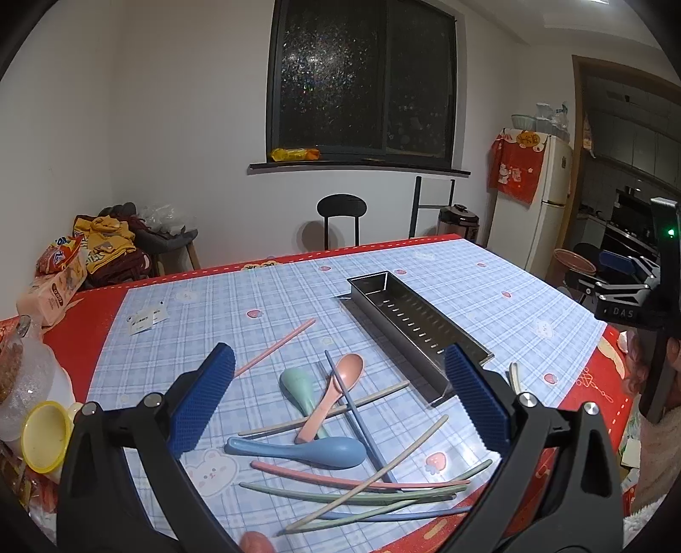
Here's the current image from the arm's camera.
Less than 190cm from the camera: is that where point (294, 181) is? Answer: yes
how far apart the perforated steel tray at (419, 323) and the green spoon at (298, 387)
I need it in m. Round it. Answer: 0.25m
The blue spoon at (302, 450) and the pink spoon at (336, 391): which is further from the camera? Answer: the pink spoon
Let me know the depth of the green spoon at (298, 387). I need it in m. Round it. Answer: 0.30m
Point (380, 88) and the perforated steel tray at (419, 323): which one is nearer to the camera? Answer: the perforated steel tray at (419, 323)
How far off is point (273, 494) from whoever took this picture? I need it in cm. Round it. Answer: 18cm
